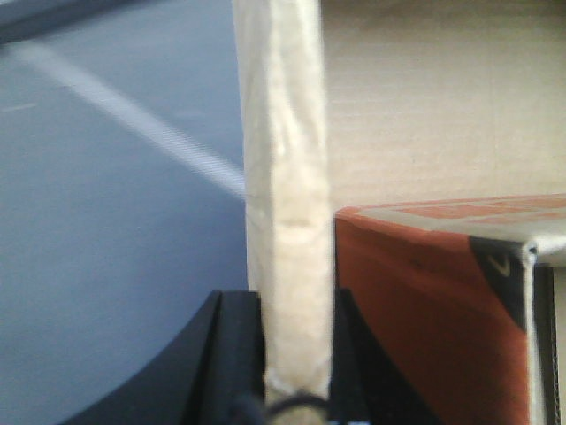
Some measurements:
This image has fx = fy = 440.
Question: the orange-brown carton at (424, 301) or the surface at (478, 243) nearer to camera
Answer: the surface at (478, 243)

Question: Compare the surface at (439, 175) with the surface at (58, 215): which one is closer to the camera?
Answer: the surface at (439, 175)

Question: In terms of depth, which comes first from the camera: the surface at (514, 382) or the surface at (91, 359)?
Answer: the surface at (514, 382)

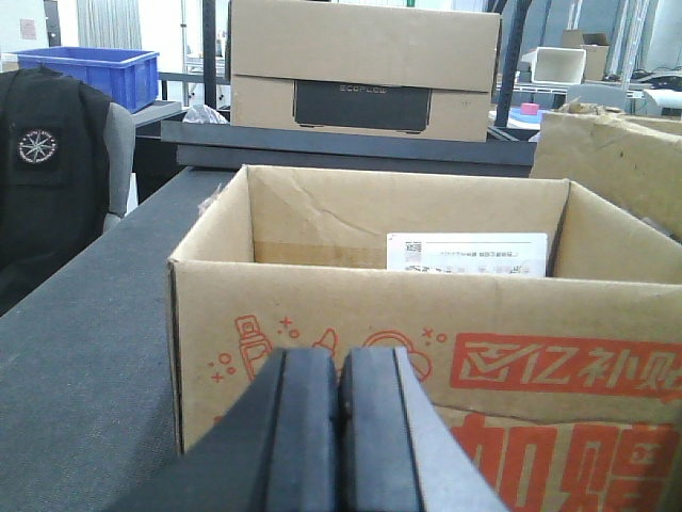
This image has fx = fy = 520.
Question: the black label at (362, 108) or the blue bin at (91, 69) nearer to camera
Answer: the black label

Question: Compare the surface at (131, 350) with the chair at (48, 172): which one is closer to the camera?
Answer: the surface at (131, 350)

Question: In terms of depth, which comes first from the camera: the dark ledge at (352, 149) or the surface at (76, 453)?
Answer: the surface at (76, 453)

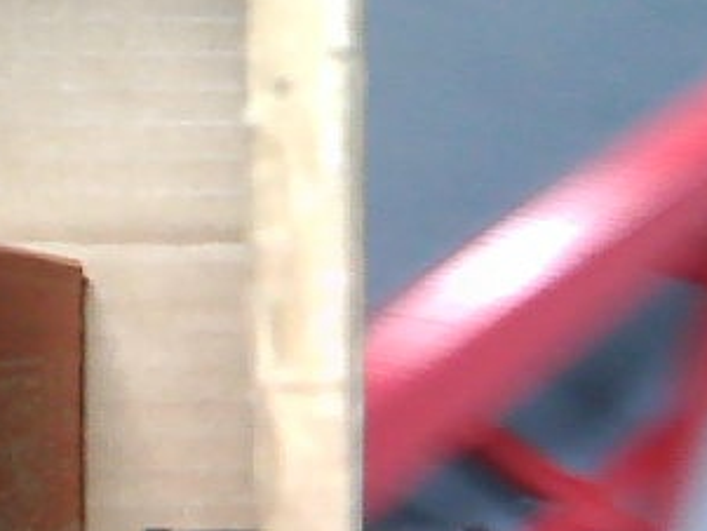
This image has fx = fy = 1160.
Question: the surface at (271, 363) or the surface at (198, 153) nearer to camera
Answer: the surface at (271, 363)

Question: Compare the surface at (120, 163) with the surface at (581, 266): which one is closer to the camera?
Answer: the surface at (120, 163)

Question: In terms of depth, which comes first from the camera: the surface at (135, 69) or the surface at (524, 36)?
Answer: the surface at (135, 69)

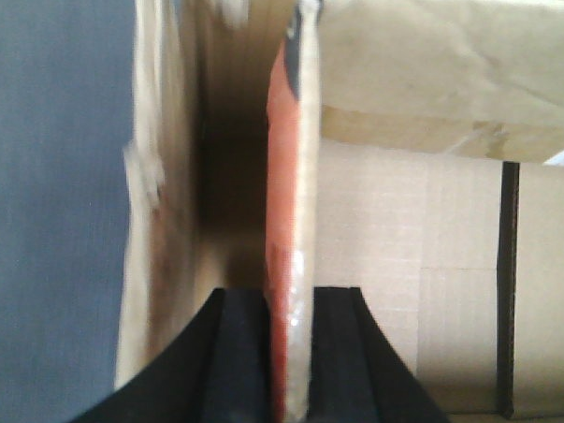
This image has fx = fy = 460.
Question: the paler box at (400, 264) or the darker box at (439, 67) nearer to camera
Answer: the darker box

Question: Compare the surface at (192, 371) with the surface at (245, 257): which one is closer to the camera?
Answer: the surface at (192, 371)

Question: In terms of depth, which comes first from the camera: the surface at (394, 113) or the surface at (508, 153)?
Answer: the surface at (394, 113)

